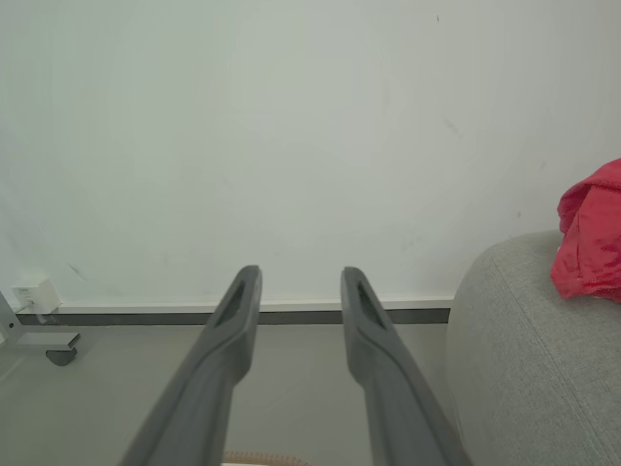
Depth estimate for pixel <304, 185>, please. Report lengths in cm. 69.0 cm
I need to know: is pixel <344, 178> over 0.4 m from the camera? yes
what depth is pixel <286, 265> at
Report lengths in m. 0.777 m
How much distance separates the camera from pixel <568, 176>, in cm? 60.9 cm
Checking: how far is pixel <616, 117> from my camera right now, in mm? 557 mm
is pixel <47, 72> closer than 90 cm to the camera yes
